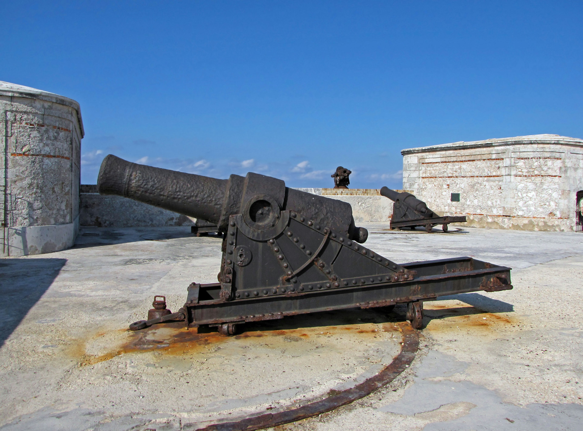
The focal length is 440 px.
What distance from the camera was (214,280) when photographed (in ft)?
18.7

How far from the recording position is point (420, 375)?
289 cm

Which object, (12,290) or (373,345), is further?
(12,290)

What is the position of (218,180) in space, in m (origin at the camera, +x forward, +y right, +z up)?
(3.68, -0.61, 0.29)

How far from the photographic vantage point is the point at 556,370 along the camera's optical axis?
118 inches

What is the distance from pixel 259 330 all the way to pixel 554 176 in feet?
47.8

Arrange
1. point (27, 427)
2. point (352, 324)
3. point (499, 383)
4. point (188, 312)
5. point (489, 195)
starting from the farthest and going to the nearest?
point (489, 195) > point (352, 324) > point (188, 312) > point (499, 383) > point (27, 427)

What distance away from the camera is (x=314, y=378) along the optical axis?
2791mm

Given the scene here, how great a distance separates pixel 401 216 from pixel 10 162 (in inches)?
420

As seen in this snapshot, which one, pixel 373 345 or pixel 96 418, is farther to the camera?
pixel 373 345

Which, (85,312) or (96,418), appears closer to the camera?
(96,418)

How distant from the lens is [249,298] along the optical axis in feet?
11.1

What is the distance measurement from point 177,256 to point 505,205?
12.4 metres

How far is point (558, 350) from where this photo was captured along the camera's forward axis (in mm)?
3387

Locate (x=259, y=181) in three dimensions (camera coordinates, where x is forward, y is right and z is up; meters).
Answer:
(3.53, -0.25, 0.28)

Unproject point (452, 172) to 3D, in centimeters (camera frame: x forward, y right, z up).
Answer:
(1700, 625, 168)

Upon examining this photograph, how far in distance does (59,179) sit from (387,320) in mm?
6902

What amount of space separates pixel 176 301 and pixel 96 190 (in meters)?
10.9

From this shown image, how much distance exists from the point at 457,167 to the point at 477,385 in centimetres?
1534

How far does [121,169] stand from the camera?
3525 millimetres

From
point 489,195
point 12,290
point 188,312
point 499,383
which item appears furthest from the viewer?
point 489,195

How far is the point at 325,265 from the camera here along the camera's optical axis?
3.53 metres

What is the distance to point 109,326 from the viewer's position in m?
3.81
